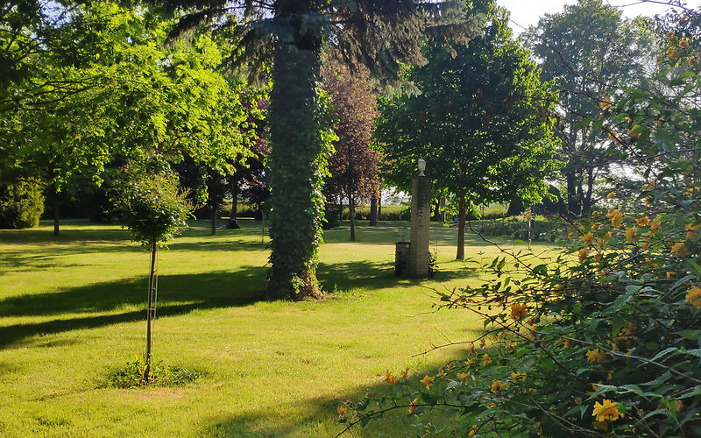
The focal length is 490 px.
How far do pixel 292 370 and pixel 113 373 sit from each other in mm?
2020

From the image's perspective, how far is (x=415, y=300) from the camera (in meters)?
10.6

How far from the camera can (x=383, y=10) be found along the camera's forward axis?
32.2 feet

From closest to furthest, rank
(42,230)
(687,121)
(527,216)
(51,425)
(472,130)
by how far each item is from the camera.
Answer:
(687,121)
(527,216)
(51,425)
(472,130)
(42,230)

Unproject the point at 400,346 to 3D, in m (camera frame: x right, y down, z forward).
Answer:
(0.68, 1.74, 6.75)

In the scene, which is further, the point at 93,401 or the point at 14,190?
the point at 14,190

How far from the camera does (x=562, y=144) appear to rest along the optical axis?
4621mm

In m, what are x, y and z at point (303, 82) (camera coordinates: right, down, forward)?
(-0.96, -2.78, 10.05)

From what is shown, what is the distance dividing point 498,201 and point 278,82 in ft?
30.2

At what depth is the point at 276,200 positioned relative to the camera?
10.2 m

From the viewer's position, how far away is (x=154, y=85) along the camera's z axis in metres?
11.1

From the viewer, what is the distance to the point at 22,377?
18.3ft

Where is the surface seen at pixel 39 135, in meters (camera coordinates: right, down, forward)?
(-5.42, -1.46, 8.61)

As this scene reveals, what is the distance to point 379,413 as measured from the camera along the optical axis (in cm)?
228

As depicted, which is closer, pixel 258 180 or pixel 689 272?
pixel 689 272

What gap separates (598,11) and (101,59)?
353 inches

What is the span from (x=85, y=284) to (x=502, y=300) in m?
12.2

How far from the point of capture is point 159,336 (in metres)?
7.33

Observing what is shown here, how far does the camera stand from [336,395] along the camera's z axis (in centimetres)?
493

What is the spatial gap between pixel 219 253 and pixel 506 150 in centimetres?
1131

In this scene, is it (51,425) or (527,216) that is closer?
(527,216)

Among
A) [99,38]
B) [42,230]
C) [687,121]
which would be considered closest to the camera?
[687,121]

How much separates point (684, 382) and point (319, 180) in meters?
9.02
